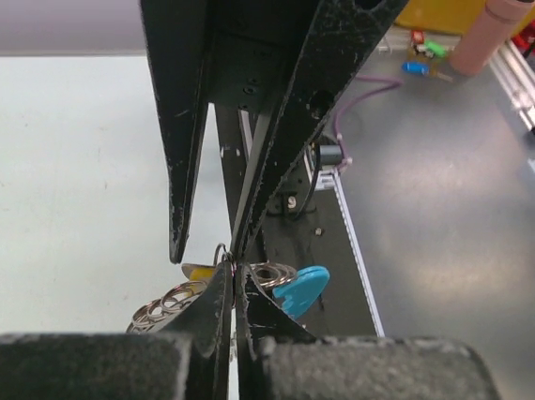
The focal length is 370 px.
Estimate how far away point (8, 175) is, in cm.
49.6
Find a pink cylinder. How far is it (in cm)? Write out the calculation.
Position in the image: (500, 16)
Edges: (476, 20), (503, 41)
Size in pixels = √((503 - 476)² + (41 - 20)²) = 34 px
Physical size ≈ 6.0 cm
Depth = focal length × physical size / size in pixels = 370 × 6.0 / 34 = 65.3 cm
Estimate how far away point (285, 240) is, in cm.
48.7
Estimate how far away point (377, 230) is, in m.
0.508
